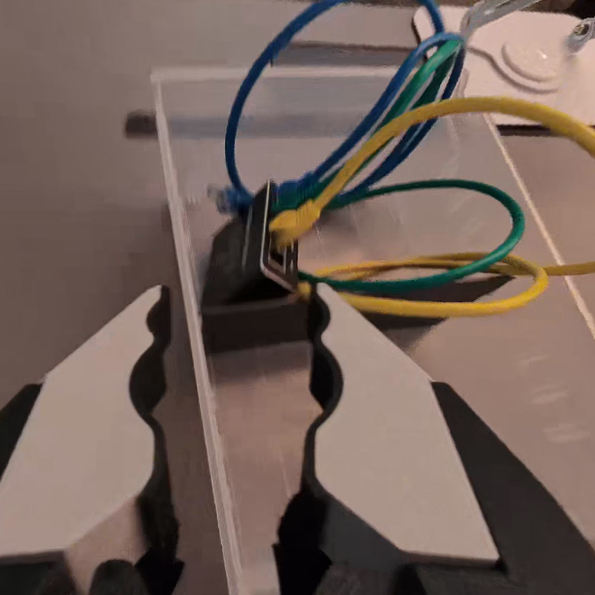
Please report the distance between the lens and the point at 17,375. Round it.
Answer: 0.26 m
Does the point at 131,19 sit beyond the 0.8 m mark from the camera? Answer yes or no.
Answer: No
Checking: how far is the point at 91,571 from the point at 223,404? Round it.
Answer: 0.23 m
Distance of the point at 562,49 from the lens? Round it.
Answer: 0.55 m
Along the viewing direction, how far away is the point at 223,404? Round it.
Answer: 0.29 m
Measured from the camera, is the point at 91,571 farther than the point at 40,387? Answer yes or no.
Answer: No
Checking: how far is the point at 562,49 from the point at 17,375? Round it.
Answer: 0.63 m
